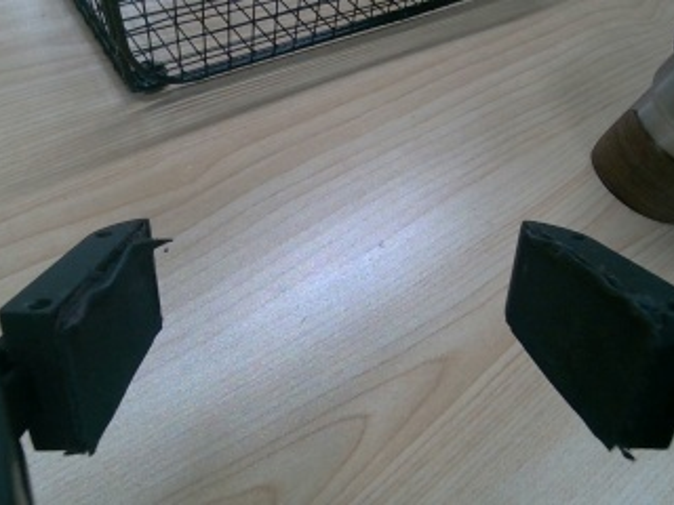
How far would I have to move to get from point (110, 352) to point (390, 365) in a straight line, in mm? Roughly is fine. Tell me briefly. -> Straight line: 116 mm.
If you measured from the camera, would point (390, 365) or point (146, 445) be closer? Tell me briefly. -> Point (146, 445) is nearer the lens.
Which is closer to the camera if you compare point (28, 299) and point (241, 423)? Tell me briefly. -> It's point (28, 299).
How far away from the viewer does point (477, 194) sit, in mm? Roughly is fine. Tell me briefly. -> Looks like 227 mm.
Distance, point (477, 194) to point (146, 445), in mm? Roughly is fine. Tell me briefly. -> About 179 mm, straight-line.
Which is nearest the camera out of point (110, 352) and point (514, 245)? Tell me briefly. -> The nearer one is point (110, 352).
Using depth, how far is point (514, 245) from point (28, 299), in mm? Roughly is fine. Tell me briefly. -> Just about 197 mm.
